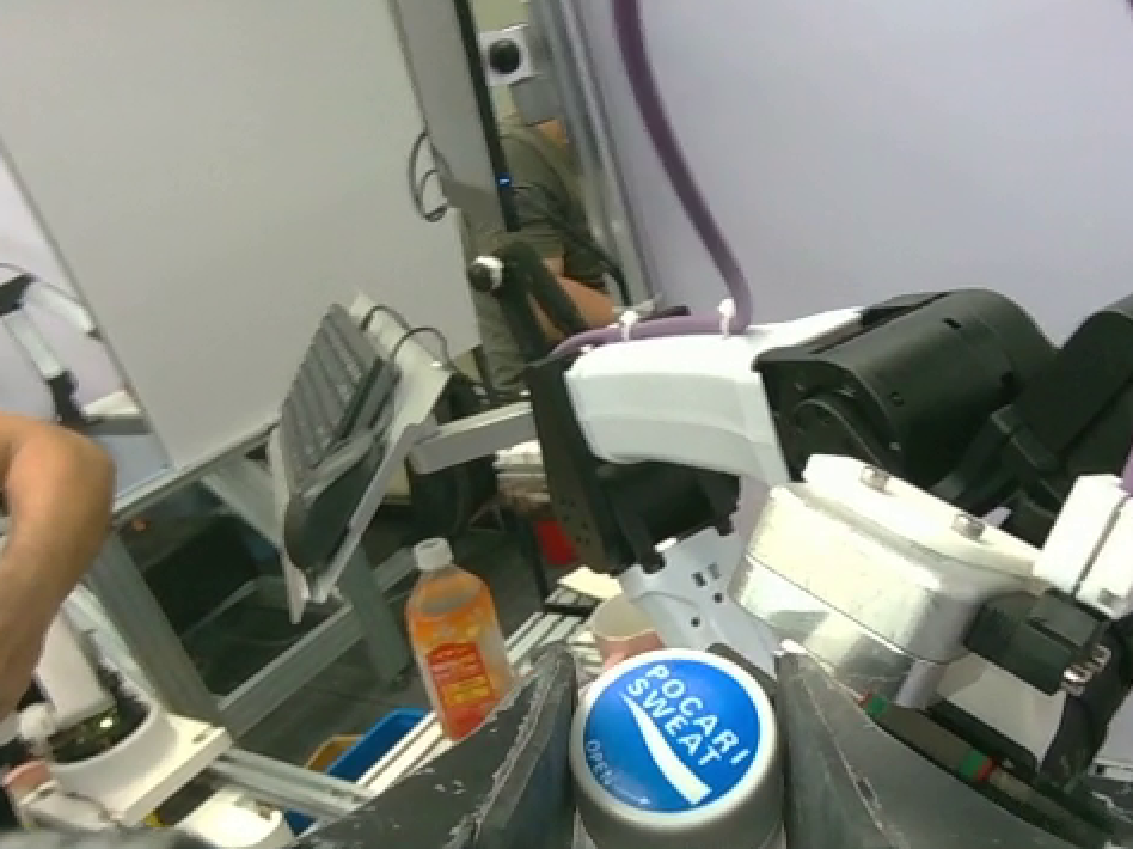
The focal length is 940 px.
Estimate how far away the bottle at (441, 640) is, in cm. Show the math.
Actual size ≈ 8.0 cm
Opposite edges: (412, 649), (497, 625)
Size in pixels = √((497 - 412)² + (649 - 625)²) = 88 px
Depth = focal length × actual size / size in pixels = 940 × 8.0 / 88 = 85.5 cm
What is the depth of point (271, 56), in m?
2.15
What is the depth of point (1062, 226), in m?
0.59
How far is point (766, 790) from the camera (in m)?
0.12
